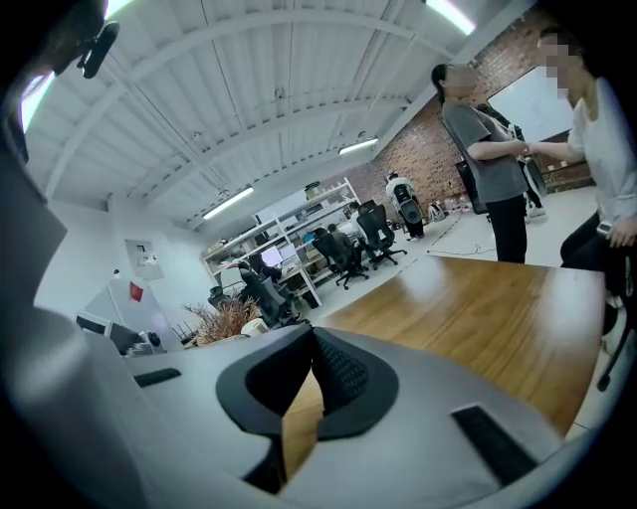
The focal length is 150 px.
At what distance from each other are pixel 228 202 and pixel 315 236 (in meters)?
1.822

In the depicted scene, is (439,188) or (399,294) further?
(439,188)

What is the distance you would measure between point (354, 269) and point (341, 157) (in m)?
3.094

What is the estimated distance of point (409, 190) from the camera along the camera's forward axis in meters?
2.492

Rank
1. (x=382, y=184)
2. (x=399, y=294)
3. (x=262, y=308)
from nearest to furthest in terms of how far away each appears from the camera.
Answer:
1. (x=399, y=294)
2. (x=262, y=308)
3. (x=382, y=184)

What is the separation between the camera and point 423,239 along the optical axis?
2.530 metres

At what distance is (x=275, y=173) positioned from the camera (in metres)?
3.177

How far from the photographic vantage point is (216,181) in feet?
7.725

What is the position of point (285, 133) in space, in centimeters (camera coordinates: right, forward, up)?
(-58.7, 212.9, 205.1)

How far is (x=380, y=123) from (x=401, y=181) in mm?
1742

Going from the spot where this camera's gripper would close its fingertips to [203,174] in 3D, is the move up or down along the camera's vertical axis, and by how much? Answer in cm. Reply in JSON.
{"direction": "up", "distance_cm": 140.0}

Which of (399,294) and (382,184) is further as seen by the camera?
(382,184)

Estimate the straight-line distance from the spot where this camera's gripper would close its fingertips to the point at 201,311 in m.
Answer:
0.447

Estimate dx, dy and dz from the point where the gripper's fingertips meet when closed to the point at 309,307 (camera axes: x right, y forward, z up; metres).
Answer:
(-0.168, 2.290, -0.836)

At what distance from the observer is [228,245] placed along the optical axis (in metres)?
3.007

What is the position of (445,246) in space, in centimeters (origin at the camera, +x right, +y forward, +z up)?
(188.2, 187.1, 11.8)

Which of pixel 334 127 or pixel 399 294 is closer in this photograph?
pixel 399 294

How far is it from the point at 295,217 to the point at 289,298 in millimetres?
2110

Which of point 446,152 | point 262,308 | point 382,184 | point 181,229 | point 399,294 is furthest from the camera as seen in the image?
point 382,184

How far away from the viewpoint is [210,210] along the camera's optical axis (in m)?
2.449

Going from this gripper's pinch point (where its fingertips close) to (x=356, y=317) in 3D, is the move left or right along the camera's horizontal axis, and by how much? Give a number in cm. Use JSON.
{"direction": "right", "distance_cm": 12.3}

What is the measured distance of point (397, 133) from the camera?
285.6 centimetres

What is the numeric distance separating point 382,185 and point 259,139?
3488mm

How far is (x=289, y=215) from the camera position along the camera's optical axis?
10.818 ft

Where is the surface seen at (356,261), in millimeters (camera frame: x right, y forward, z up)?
(652, 2594, -142)

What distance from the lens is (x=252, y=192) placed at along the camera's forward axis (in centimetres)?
330.1

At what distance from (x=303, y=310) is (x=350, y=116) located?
371.4 cm
